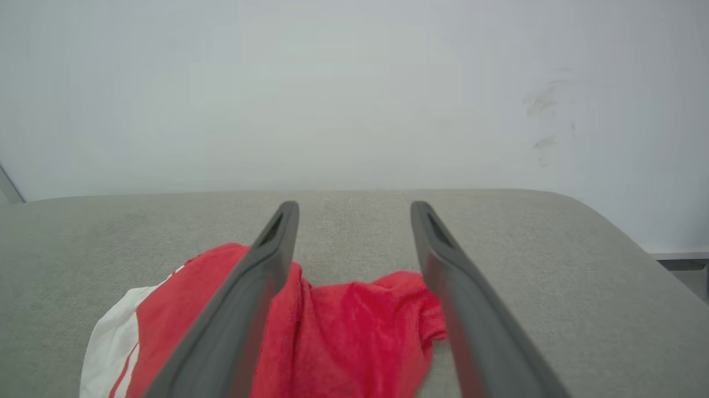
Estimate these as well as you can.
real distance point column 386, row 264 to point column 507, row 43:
479 mm
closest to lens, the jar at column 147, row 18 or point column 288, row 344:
not in frame
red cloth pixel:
column 352, row 334
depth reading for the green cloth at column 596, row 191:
not found
